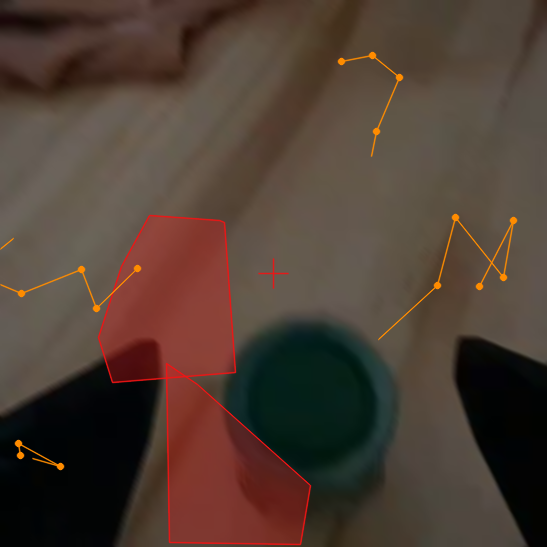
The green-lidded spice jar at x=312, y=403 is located 23 mm from the end effector's fingertips.
